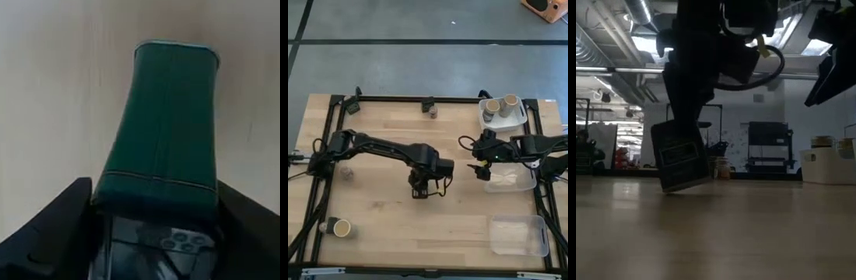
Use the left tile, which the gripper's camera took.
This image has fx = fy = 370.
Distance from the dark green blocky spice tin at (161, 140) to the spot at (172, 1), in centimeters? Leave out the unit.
7.9

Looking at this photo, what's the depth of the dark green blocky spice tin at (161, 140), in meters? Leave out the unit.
0.094

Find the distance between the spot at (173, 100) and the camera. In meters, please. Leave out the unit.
0.107

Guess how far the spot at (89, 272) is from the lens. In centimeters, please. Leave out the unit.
8.8

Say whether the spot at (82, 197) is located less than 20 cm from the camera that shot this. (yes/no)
Yes.

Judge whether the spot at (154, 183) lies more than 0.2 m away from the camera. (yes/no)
No.

